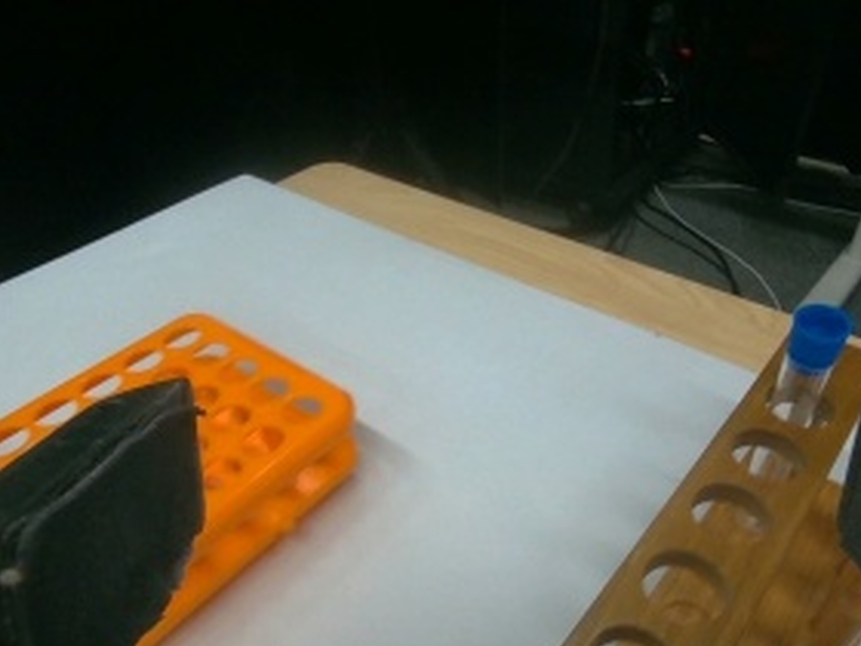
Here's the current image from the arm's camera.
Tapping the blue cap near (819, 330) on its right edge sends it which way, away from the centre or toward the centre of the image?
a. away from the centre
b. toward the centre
b
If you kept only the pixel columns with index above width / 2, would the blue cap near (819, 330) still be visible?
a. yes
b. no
a
